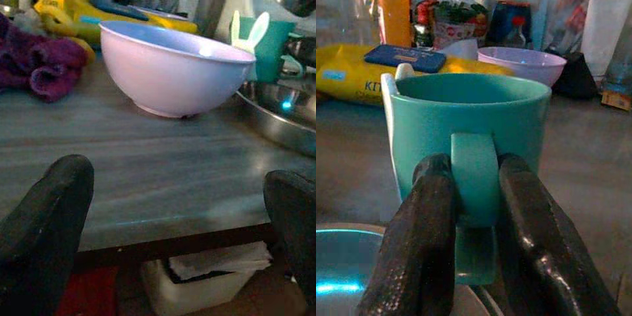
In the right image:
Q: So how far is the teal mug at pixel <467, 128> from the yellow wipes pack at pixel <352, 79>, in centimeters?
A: ~24.3 centimeters
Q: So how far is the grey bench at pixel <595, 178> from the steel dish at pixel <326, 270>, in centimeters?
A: ~21.8 centimeters
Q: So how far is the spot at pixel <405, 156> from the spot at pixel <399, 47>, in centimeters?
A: ~27.6 centimeters
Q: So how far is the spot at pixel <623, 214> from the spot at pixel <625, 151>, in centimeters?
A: ~12.0 centimeters
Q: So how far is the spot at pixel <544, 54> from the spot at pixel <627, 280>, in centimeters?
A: ~37.8 centimeters
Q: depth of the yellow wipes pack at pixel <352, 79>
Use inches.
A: ~11.3 inches
